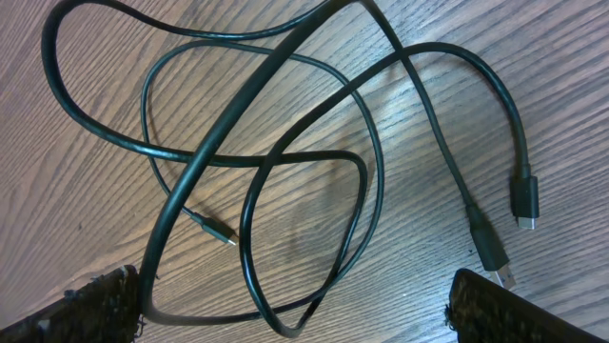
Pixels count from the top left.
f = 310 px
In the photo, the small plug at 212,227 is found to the left of the gripper.
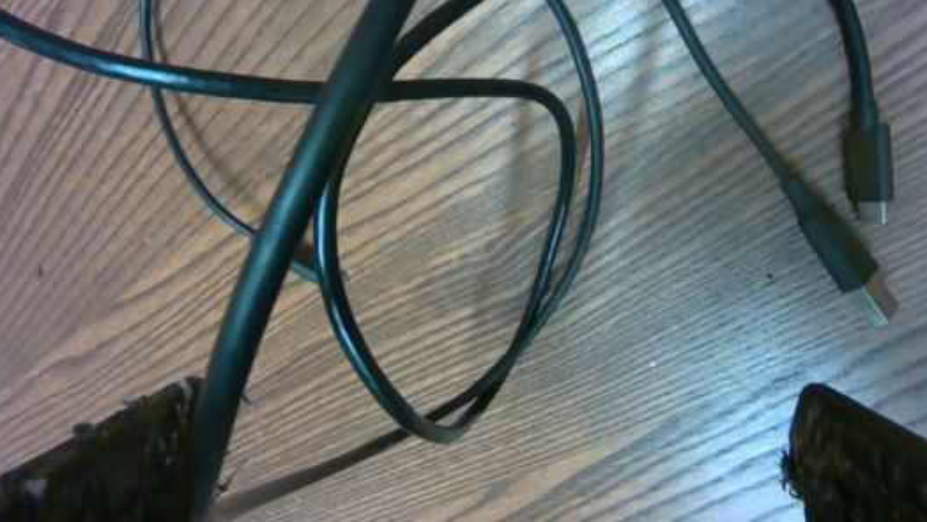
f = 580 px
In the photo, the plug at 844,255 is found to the right of the gripper.
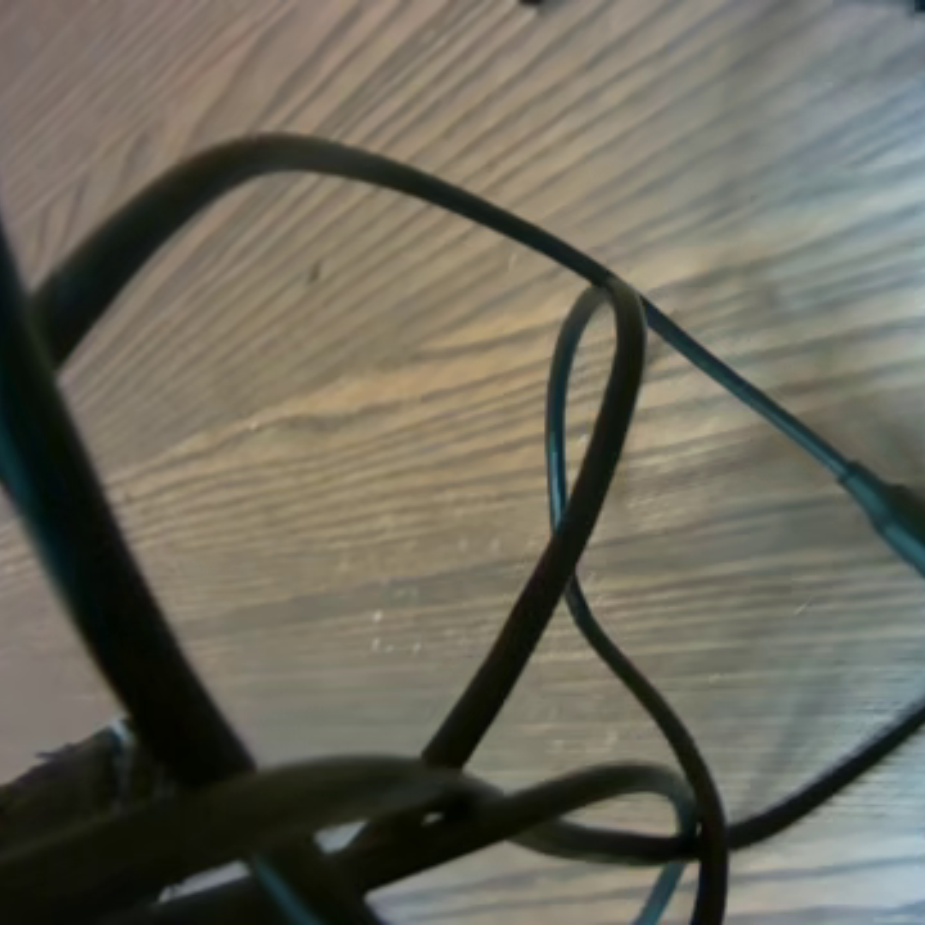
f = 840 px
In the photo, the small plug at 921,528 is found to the right of the gripper.
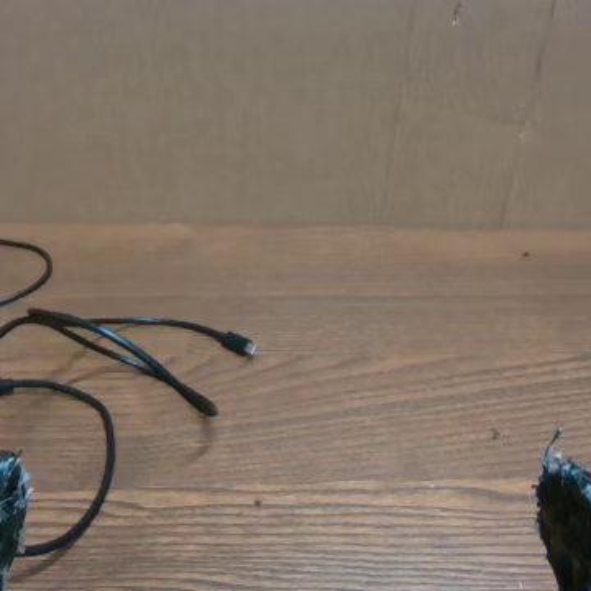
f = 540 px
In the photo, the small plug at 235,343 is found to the left of the gripper.
